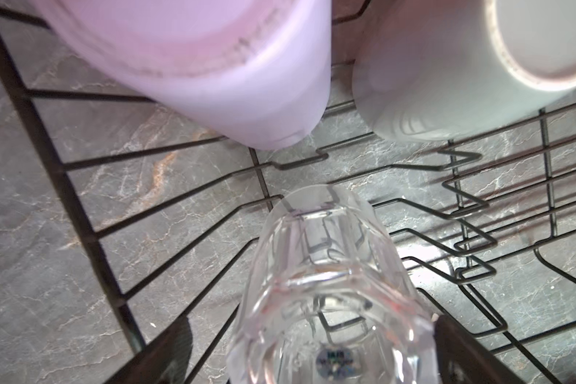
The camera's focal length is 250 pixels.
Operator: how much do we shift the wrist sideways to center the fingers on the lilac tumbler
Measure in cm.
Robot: left 1.9 cm
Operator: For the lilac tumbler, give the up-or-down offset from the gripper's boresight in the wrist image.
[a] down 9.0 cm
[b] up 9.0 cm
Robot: b
